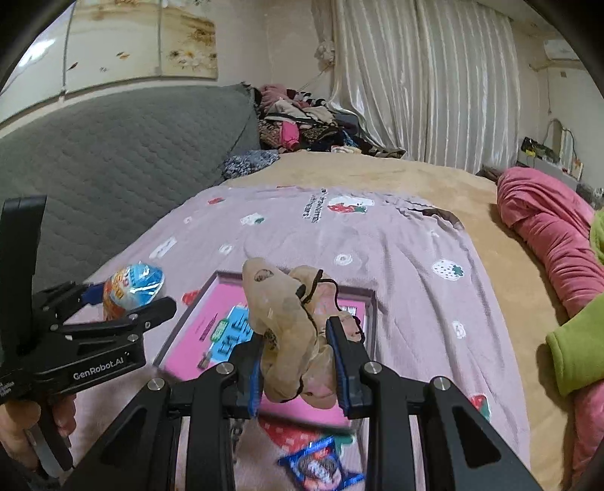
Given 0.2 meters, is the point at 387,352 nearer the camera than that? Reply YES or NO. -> NO
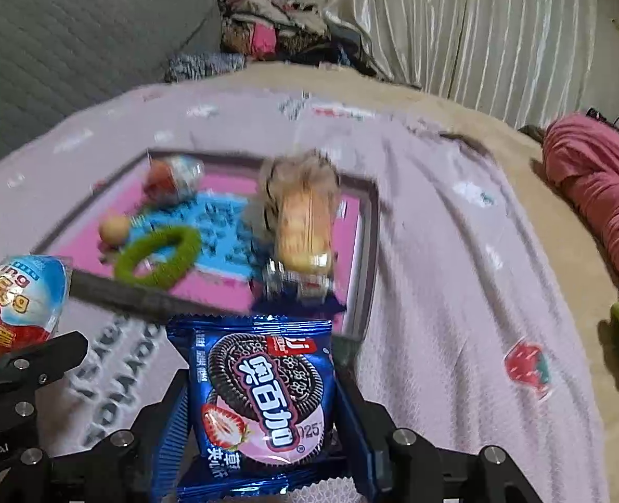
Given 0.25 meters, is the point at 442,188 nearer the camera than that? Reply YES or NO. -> NO
